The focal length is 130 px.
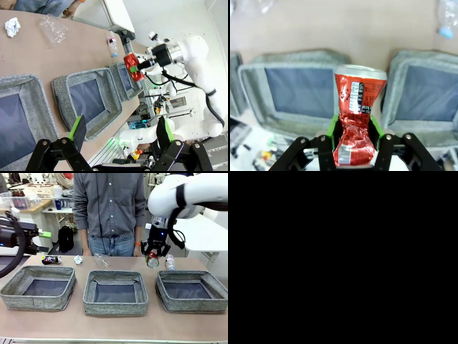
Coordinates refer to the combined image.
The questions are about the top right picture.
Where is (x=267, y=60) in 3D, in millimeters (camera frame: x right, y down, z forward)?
(-174, -66, 262)

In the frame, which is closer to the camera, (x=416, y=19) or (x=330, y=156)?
(x=330, y=156)

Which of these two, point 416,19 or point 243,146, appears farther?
point 243,146

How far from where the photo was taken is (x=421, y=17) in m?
0.214

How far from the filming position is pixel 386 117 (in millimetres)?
253

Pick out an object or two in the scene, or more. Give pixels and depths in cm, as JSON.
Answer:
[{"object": "red can", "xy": [358, 103], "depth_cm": 11.4}]

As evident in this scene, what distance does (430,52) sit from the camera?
233mm

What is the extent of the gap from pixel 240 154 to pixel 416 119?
0.811 meters

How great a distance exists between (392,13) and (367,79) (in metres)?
0.209

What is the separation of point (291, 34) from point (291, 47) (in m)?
0.035

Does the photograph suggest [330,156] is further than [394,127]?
No

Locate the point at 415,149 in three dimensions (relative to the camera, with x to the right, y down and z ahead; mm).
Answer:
(55, 47, 82)

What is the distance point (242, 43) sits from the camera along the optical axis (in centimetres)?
31.3

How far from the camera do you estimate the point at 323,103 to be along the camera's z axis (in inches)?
13.74

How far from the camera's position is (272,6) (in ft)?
0.822

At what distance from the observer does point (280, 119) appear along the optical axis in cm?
40.3

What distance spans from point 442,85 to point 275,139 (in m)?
0.871

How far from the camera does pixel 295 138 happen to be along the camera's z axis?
33.6cm
